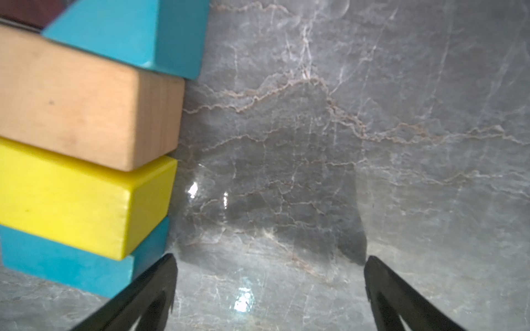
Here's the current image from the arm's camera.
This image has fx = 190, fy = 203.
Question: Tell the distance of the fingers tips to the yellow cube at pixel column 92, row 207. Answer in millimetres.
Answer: 77

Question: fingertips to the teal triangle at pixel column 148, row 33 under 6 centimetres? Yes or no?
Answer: no

